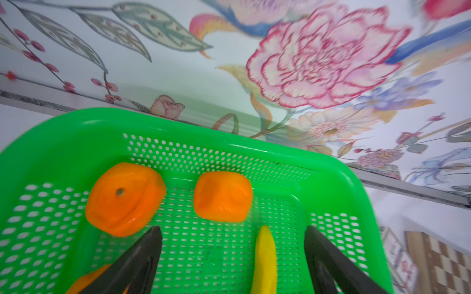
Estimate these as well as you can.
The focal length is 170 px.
(1) Would turning the camera left swing it away from or toward the orange near x=128, y=192?
Solution: Toward.
(2) Which side of the photo is the orange near x=128, y=192 on, left or right?
Solution: Left.
